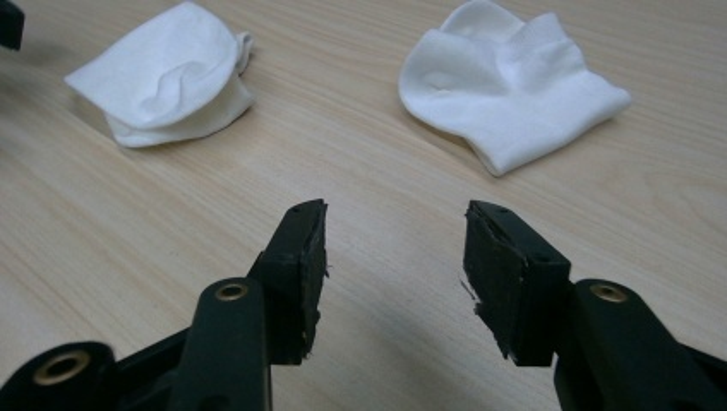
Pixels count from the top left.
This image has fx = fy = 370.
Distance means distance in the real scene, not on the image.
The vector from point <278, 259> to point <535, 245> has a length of 5.1 cm.
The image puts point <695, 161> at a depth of 17.2 cm.
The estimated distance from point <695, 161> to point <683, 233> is 4.6 cm.
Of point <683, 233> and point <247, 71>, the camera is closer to point <683, 233>.
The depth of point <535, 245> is 7.5 cm.
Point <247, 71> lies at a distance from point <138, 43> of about 5.7 cm.
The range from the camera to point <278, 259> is 7.1 cm.
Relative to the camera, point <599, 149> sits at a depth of 17.7 cm.
